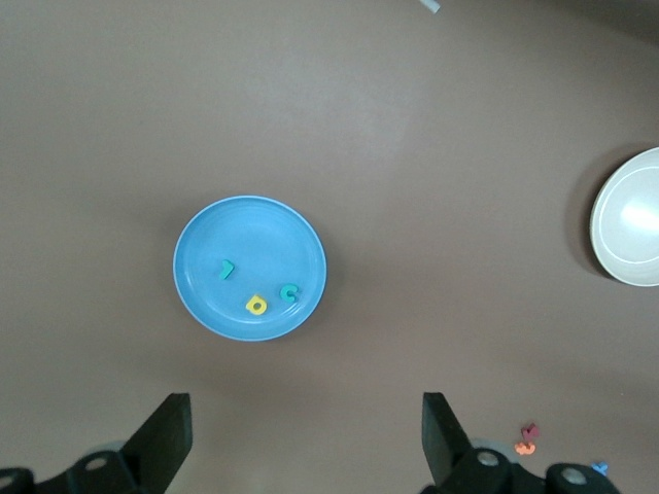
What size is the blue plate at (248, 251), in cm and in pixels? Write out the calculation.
True size ~ 19.8 cm
Edges: (173, 268), (325, 268)
Apparent size = 325 - 173 = 152 px
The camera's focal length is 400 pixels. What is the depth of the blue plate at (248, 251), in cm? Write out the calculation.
Distance from the camera = focal length * true size / apparent size = 400 * 19.8 / 152 = 52.1 cm
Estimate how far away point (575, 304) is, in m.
0.594
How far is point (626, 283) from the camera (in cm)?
59.1
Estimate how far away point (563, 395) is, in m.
0.629
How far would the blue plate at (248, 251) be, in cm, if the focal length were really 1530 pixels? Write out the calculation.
Distance from the camera = focal length * true size / apparent size = 1530 * 19.8 / 152 = 199.3 cm
